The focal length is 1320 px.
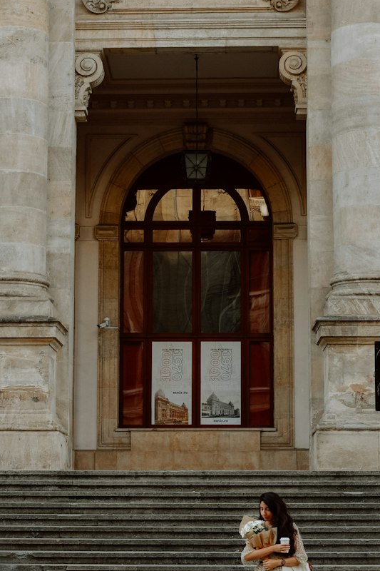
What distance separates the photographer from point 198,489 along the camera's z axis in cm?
1819

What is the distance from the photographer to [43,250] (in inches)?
849

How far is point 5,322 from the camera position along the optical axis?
67.6ft

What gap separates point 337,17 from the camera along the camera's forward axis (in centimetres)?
2194

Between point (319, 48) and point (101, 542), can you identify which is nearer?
point (101, 542)

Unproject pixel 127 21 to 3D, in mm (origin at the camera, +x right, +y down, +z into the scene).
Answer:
(-1097, -4670, 23400)

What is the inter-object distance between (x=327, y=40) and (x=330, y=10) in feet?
1.72

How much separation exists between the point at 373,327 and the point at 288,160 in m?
7.39

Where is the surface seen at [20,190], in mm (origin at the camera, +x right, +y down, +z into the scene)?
(-2743, -1538, 21365)

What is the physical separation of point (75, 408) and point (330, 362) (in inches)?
288

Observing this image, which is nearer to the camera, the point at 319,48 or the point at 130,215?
the point at 319,48

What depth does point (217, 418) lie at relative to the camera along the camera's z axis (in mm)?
26682

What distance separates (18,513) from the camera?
687 inches

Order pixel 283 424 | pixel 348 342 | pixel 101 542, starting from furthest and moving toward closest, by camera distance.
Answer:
pixel 283 424 > pixel 348 342 > pixel 101 542

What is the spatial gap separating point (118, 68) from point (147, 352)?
19.2 ft

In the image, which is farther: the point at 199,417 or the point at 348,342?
the point at 199,417

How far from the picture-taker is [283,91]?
88.1 feet

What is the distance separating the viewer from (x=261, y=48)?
77.4ft

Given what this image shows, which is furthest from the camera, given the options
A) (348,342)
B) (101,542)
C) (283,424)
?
(283,424)

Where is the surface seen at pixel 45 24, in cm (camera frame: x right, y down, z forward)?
(-241, -437, 2217)

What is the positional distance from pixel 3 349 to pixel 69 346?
178 centimetres

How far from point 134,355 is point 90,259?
85.3 inches

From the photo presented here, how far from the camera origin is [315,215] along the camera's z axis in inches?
873
